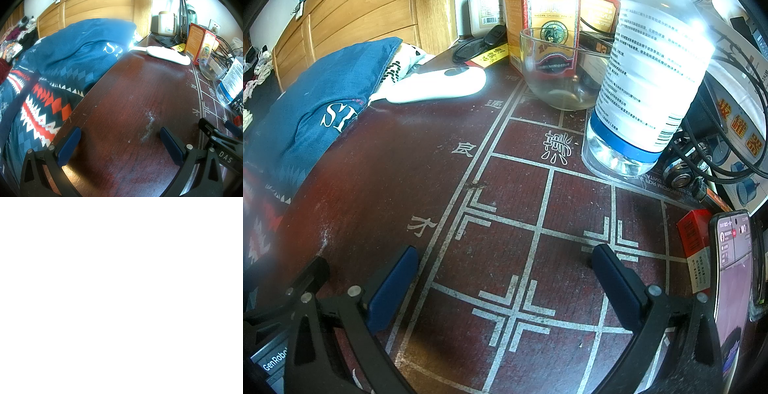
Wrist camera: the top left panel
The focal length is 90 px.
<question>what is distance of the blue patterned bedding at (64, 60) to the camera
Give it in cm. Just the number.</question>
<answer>17.2</answer>
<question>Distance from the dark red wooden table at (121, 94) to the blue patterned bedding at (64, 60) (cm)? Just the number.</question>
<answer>16.1</answer>
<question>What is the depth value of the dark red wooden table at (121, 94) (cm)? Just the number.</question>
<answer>12.8</answer>
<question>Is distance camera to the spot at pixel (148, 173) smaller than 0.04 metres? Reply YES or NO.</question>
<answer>NO.</answer>
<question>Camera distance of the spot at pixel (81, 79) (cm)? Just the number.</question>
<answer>15.0</answer>
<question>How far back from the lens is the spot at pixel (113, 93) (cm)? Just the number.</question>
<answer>12.9</answer>
